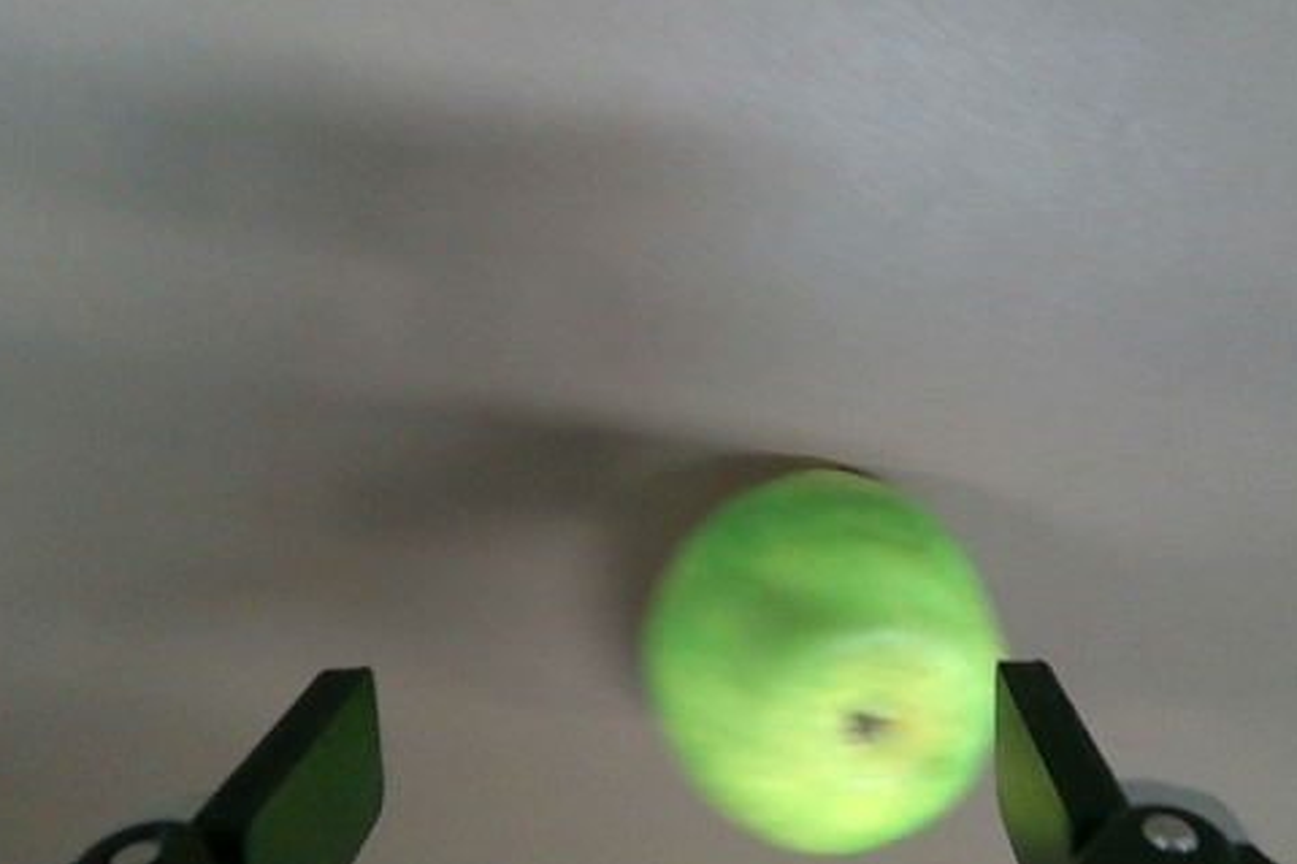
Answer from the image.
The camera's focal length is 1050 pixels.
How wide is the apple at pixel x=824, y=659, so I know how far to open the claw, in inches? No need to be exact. about 3 inches
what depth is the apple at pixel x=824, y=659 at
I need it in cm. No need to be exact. about 20 centimeters
